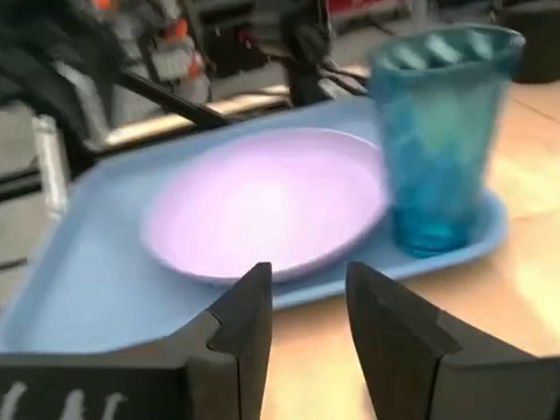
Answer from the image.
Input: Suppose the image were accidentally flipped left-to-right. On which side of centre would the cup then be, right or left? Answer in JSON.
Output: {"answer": "left"}
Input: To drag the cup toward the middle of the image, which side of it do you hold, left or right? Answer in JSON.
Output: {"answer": "left"}
